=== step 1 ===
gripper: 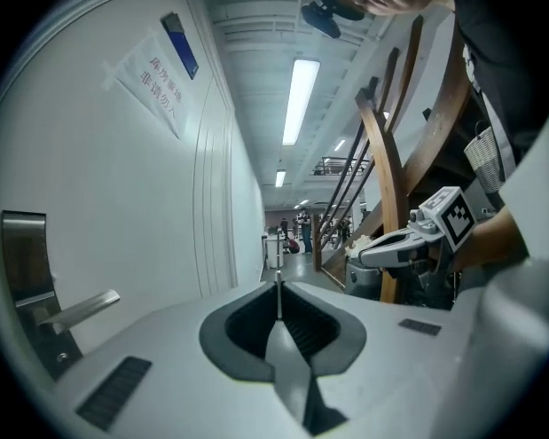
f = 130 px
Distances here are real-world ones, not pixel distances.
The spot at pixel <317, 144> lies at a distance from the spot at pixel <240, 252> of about 2171 millimetres.
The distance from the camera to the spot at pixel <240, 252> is 1159 millimetres.
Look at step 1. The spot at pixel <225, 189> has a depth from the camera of 901 millimetres.
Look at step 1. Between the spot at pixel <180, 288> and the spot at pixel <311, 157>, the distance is 2867 millimetres.
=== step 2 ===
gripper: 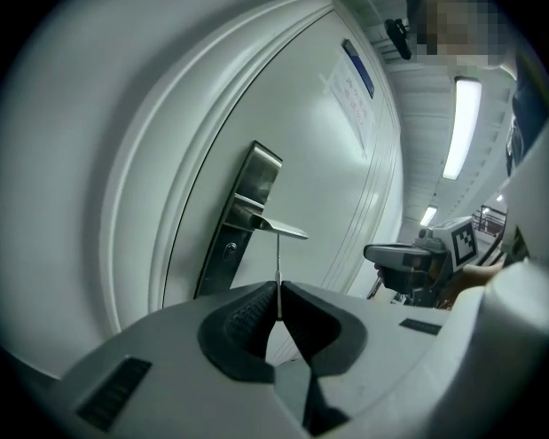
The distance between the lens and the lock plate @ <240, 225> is 237 millimetres.
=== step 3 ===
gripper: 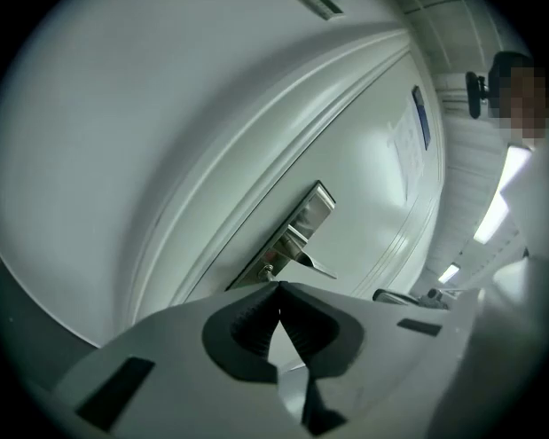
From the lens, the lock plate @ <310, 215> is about 254 millimetres away.
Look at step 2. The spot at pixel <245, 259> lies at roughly 279 millimetres from the camera.
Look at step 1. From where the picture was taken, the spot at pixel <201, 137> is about 569 millimetres away.
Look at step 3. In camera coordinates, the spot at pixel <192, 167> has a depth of 147 millimetres.
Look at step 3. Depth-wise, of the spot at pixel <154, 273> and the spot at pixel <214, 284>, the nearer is the spot at pixel <154, 273>.
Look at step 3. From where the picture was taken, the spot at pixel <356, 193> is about 296 millimetres away.
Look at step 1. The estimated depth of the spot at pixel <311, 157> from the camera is 2549 millimetres.
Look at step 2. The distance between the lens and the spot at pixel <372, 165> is 569 millimetres.
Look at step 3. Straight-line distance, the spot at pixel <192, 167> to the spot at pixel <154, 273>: 194 millimetres.
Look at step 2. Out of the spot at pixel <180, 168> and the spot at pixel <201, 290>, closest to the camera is the spot at pixel <180, 168>.
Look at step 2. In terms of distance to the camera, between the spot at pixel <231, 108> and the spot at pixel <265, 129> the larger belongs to the spot at pixel <265, 129>.
